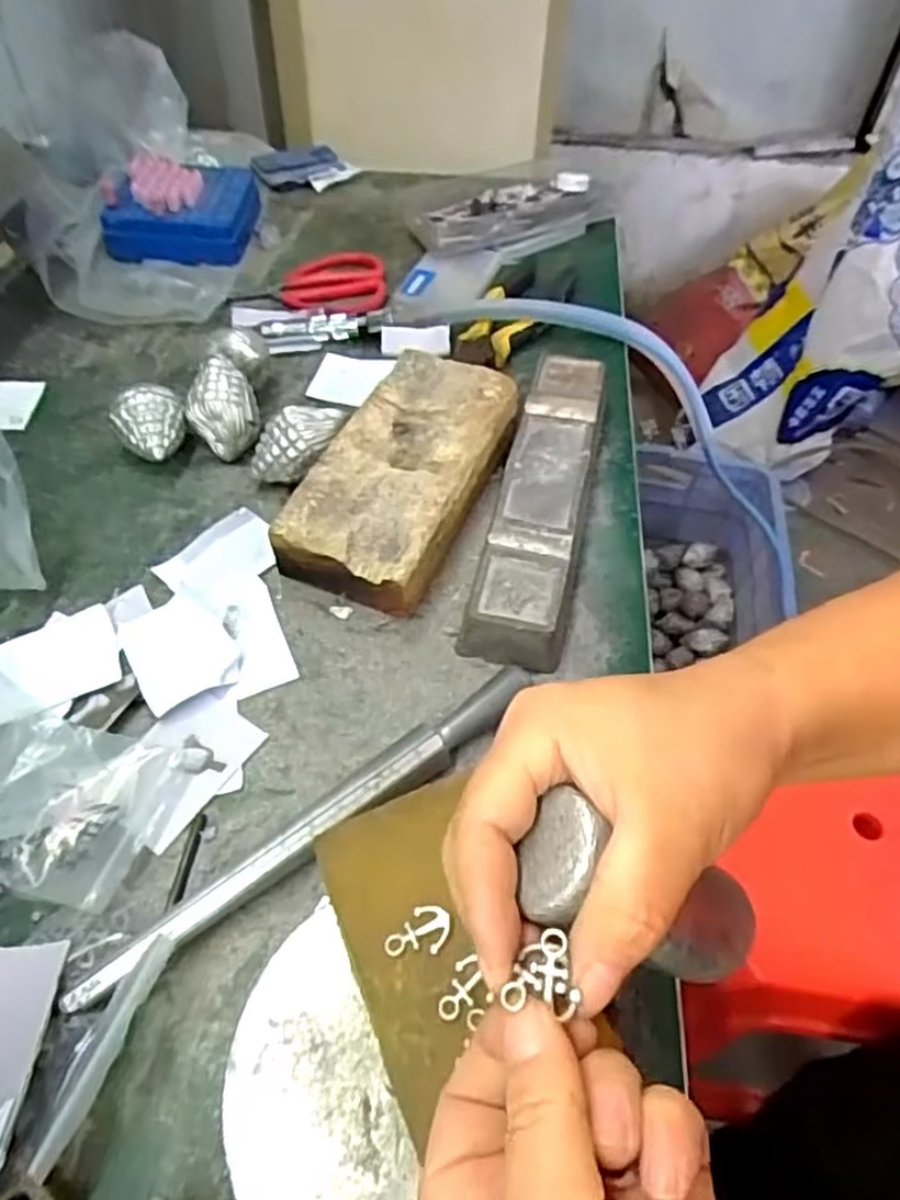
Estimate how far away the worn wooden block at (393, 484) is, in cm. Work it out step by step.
Endpoints: (455, 361), (330, 591)
True size ≈ 16.7 cm
Size in the image = √((455 - 330)² + (591 - 361)²) = 262 px
Focal length ≈ 760 px
Distance = focal length · true size / size in the image = 760 · 16.7 / 262 = 48.4 cm
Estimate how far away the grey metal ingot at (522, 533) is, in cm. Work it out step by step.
Endpoints: (582, 358), (504, 665)
True size ≈ 20.3 cm
Size in the image = √((582 - 504)² + (665 - 358)²) = 317 px
Distance = focal length · true size / size in the image = 760 · 20.3 / 317 = 48.7 cm
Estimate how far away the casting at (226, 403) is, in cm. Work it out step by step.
Endpoints: (194, 378), (255, 442)
True size ≈ 6.2 cm
Size in the image = √((255 - 194)² + (442 - 378)²) = 88 px
Distance = focal length · true size / size in the image = 760 · 6.2 / 88 = 53.5 cm
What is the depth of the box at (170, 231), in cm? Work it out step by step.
Endpoints: (101, 213), (259, 217)
True size ≈ 14.5 cm
Size in the image = √((259 - 101)² + (217 - 213)²) = 158 px
Distance = focal length · true size / size in the image = 760 · 14.5 / 158 = 69.7 cm
